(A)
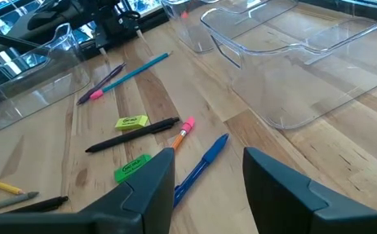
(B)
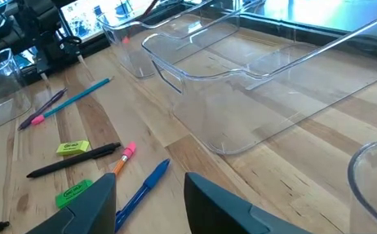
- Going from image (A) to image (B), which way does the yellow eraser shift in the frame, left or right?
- left
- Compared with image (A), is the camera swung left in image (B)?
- no
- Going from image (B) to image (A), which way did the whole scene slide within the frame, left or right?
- right
